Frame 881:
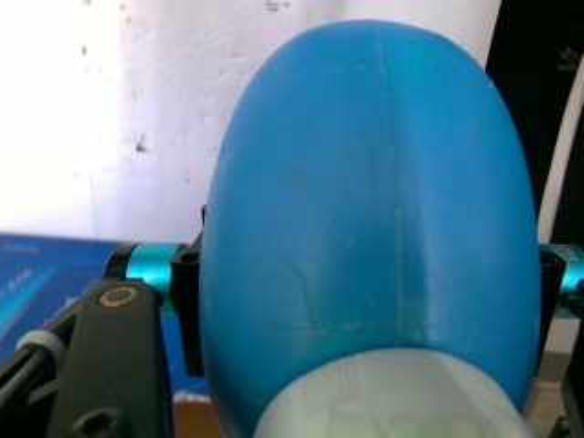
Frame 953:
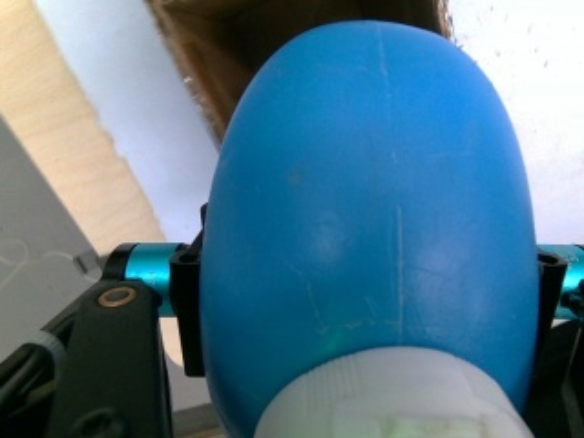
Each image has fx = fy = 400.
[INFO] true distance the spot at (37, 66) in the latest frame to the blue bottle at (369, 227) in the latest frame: 33 cm
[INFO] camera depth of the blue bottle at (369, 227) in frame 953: 6 cm
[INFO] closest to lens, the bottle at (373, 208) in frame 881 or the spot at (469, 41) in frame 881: The bottle at (373, 208) in frame 881
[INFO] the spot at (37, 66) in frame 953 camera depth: 30 cm
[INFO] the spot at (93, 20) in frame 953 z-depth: 29 cm
